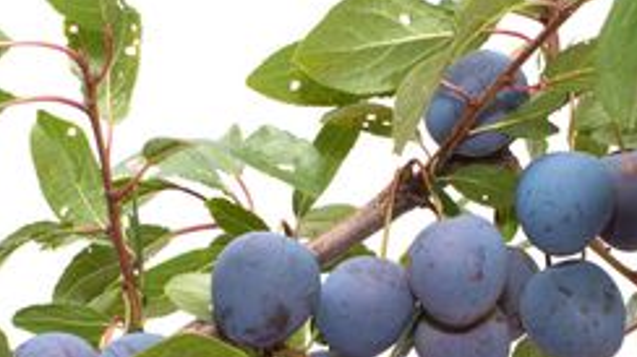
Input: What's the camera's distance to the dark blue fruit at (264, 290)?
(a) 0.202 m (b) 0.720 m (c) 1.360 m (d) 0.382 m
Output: b
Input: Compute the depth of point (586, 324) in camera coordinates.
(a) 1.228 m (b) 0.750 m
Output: b
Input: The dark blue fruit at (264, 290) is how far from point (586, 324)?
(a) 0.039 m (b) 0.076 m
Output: b
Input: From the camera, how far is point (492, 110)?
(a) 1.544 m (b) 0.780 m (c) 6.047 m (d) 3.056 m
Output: b
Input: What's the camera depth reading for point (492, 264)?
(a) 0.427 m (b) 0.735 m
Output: b
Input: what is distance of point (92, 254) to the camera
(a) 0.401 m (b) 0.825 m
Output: b
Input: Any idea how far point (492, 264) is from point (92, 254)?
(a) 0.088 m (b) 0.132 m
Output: b
